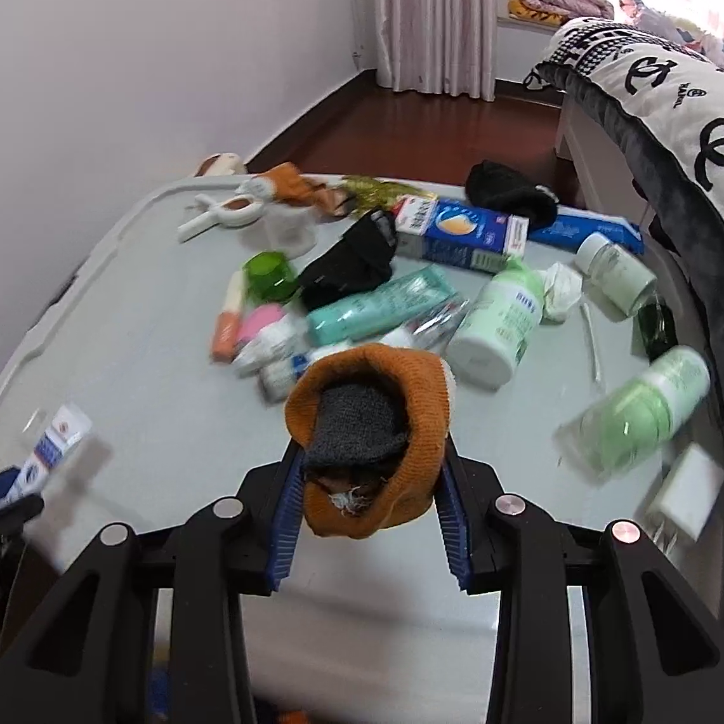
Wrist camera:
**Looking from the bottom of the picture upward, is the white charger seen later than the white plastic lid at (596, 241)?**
no

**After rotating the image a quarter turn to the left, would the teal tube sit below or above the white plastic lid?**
below

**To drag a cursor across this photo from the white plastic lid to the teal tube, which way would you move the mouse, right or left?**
left

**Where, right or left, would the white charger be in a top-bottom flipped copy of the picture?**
right

